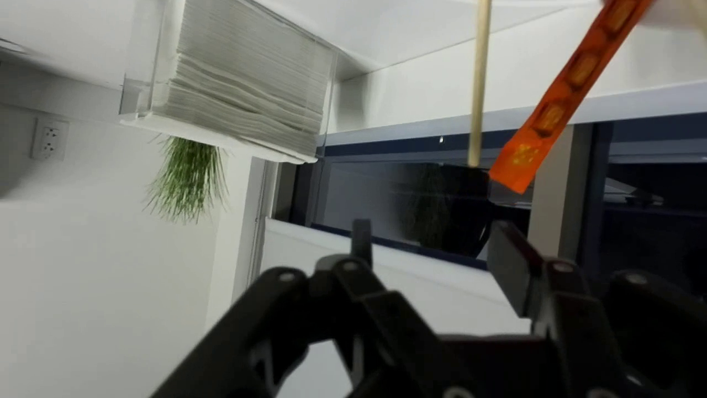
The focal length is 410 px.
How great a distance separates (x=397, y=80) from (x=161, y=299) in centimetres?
102.4

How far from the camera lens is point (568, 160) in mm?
511

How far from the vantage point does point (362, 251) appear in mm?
137

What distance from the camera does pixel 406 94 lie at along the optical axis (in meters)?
0.609

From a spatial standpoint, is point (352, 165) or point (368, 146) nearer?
point (368, 146)

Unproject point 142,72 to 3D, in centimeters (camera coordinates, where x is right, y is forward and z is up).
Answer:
(-25.3, 47.9, 15.1)

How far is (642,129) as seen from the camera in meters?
0.500

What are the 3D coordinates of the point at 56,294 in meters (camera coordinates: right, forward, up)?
(-0.831, 1.124, -0.262)

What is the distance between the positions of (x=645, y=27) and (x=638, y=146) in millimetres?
245

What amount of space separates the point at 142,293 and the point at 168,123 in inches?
36.69

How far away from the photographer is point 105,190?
3.878 feet

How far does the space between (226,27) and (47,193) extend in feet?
3.103

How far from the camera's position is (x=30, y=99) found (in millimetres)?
1113

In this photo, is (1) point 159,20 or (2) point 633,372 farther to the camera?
(1) point 159,20

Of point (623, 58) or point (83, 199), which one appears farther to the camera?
point (83, 199)

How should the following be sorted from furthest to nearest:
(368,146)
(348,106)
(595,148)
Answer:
(368,146) > (348,106) > (595,148)

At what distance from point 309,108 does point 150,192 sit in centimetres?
85.4

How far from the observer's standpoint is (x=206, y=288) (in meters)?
1.293

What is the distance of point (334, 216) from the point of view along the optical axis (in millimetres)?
1306

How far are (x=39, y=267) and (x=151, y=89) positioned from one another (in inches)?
37.89

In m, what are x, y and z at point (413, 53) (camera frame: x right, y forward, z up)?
(0.082, 0.581, 0.211)

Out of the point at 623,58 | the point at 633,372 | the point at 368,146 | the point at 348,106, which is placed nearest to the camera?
the point at 633,372

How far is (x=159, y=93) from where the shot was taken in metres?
0.454
